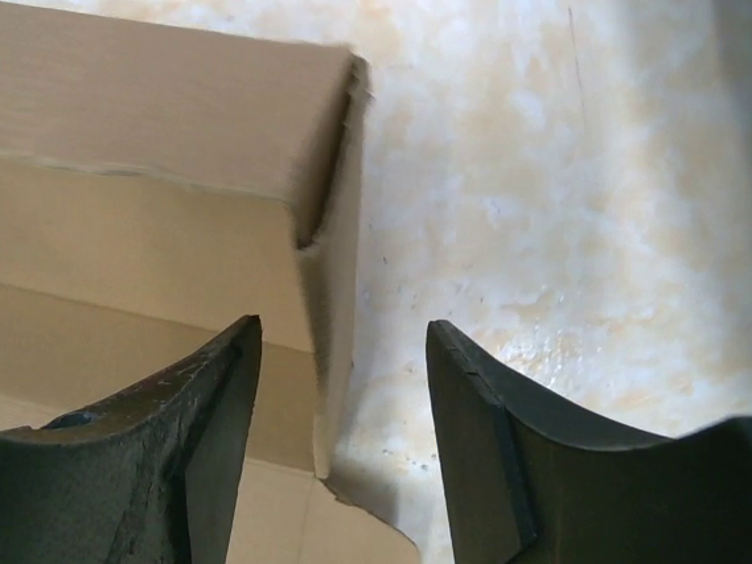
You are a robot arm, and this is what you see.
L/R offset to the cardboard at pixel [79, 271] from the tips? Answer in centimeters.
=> left 13.5 centimeters
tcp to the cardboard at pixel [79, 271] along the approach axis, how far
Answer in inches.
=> 3.4 inches
